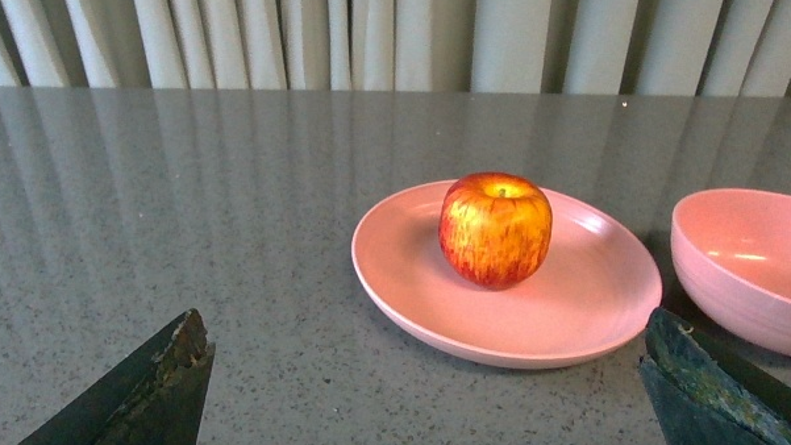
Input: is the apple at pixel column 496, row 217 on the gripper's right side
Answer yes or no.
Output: Yes
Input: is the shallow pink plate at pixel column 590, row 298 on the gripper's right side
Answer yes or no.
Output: Yes
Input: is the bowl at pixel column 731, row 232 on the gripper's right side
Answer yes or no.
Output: Yes
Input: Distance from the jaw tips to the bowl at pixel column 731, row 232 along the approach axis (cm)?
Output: Roughly 22.5 cm
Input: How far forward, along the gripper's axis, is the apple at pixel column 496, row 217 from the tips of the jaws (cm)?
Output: Roughly 18.7 cm
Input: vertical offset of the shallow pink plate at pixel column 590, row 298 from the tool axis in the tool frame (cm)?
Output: 14.8 cm down
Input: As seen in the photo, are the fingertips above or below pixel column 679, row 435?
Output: Above
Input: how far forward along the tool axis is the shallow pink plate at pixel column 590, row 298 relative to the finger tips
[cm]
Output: Roughly 18.2 cm
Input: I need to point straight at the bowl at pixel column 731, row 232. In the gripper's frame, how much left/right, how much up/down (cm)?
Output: 24.2 cm right, 12.6 cm down
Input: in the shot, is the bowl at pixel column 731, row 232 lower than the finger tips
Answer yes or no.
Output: No
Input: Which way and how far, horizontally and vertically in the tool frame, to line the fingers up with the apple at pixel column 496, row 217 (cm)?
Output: 6.6 cm right, 9.1 cm down
